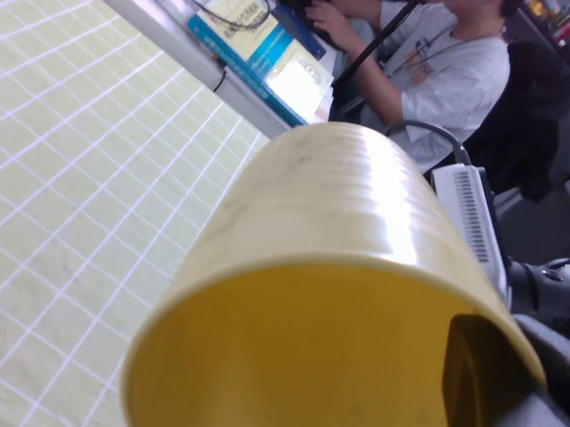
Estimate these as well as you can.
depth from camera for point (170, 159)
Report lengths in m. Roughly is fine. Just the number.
0.72
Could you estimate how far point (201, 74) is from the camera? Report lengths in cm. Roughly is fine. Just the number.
96
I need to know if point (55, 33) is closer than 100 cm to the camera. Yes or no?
Yes.
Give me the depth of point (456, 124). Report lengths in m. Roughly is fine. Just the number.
1.57
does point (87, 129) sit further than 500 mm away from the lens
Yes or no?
Yes.
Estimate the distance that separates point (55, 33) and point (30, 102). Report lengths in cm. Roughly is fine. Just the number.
16
